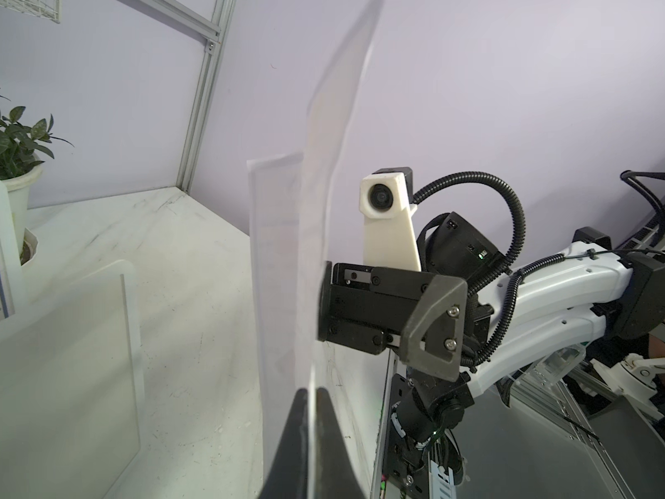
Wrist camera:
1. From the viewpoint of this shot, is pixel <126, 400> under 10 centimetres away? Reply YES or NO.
NO
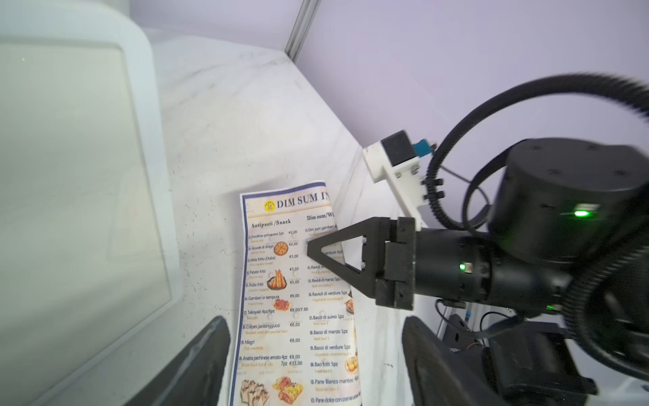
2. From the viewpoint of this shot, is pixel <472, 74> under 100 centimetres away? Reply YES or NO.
YES
